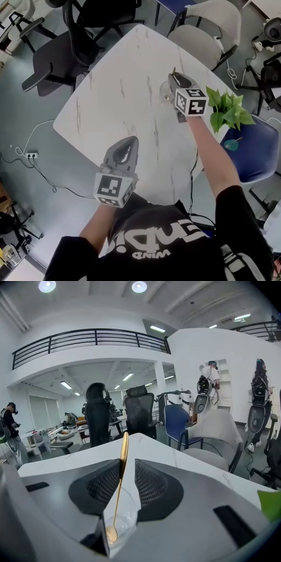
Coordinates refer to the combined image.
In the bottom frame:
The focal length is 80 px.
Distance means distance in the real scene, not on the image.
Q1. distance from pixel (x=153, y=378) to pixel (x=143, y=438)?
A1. 18.7 ft

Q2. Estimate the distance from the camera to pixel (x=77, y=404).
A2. 15.8 ft

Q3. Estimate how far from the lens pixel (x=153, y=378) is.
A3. 17.1 ft

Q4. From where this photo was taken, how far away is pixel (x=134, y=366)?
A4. 11.1 ft

